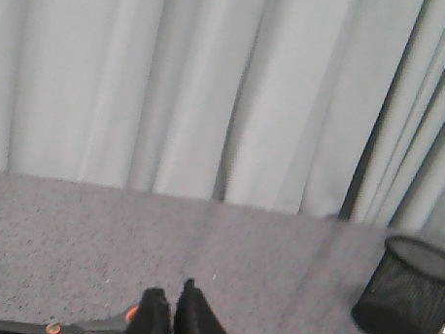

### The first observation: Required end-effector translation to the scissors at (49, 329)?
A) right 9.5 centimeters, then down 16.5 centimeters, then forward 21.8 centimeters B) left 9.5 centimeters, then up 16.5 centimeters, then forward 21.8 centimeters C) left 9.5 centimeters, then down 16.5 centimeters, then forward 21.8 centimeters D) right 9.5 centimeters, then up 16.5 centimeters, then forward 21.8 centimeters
C)

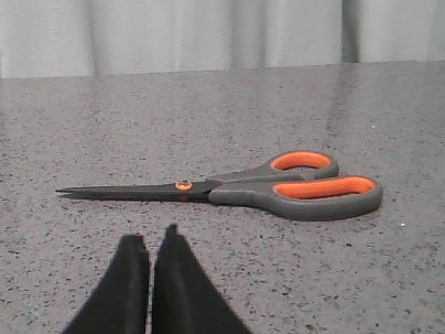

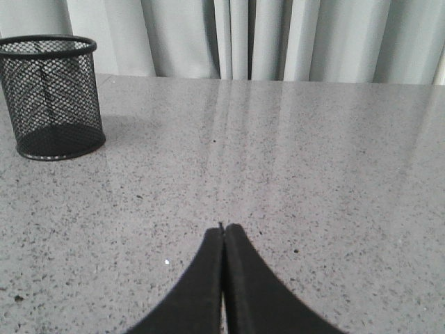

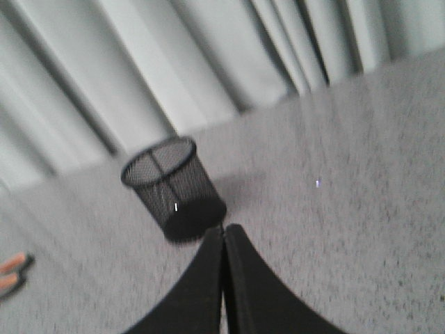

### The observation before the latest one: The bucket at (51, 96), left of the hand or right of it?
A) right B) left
B)

